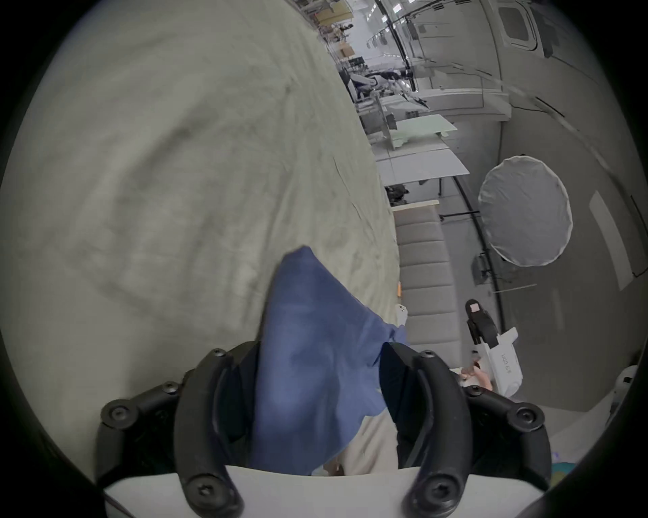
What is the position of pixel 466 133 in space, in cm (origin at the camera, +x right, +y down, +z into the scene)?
(497.4, -442.6, 448.8)

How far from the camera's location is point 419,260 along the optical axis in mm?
1118

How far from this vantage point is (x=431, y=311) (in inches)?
37.57

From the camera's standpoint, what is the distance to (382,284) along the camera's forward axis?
1.656 ft

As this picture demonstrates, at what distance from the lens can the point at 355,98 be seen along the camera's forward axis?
2784 millimetres

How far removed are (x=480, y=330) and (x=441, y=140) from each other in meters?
4.195

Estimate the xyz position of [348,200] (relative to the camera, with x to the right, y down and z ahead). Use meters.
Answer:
(0.038, -0.093, 0.289)

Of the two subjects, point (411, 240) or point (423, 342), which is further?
point (411, 240)

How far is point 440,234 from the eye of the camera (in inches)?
44.41

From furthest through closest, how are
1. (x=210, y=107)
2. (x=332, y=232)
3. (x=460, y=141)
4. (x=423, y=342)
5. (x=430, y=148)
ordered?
(x=460, y=141), (x=430, y=148), (x=423, y=342), (x=332, y=232), (x=210, y=107)

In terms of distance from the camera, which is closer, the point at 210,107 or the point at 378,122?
the point at 210,107

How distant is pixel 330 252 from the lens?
199 mm

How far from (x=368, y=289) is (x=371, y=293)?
2.0cm

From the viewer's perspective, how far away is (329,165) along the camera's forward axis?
22.8 cm

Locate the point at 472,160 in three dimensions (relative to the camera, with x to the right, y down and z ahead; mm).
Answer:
(5829, -3933, 5409)

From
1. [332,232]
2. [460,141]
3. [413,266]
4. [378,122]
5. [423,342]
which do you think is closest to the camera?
[332,232]

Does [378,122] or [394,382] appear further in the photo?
[378,122]

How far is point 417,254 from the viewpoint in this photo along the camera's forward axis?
1141mm

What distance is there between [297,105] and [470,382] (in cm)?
56.2

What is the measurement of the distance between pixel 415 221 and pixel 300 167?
1296 mm

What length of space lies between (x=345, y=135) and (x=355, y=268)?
276 mm

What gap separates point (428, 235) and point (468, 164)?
7.691m

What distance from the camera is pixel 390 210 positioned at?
45.71 inches
